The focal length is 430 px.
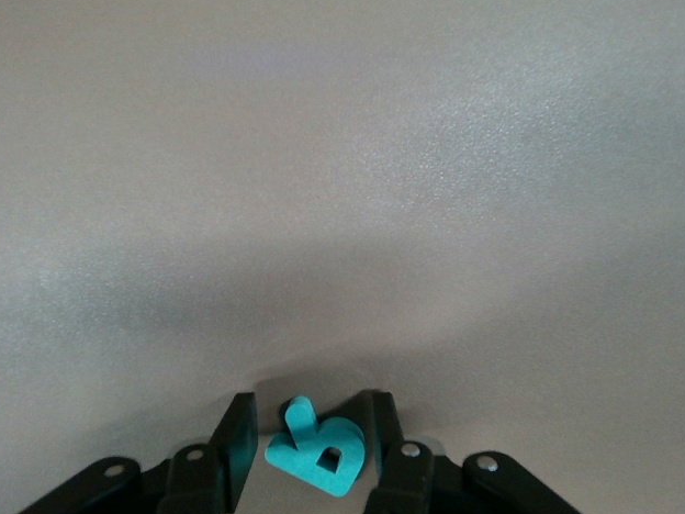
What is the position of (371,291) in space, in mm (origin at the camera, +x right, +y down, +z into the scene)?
(11, 13, 158)

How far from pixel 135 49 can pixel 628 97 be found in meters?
0.179

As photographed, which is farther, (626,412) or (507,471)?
(626,412)

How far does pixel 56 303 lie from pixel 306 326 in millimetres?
95

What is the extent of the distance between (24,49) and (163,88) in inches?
2.05

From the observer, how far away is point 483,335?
0.159 meters

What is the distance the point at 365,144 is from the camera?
154 mm

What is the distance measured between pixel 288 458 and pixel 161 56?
0.152 meters

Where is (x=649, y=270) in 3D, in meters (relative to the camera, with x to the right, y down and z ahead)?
(0.114, 0.005, 0.157)

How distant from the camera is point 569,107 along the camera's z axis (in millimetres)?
153

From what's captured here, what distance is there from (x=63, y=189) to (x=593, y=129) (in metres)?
0.196

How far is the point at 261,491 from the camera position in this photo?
0.164 metres

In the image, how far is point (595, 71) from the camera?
152 millimetres

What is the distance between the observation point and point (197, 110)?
0.505 feet

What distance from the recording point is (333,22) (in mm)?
152

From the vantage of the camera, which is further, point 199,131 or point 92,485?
point 199,131

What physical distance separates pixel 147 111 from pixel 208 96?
2.3 centimetres

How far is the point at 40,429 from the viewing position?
0.163m

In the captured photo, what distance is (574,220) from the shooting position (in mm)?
155

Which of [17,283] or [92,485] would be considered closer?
[92,485]

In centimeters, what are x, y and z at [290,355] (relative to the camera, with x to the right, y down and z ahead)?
(-2.0, 3.7, 16.0)
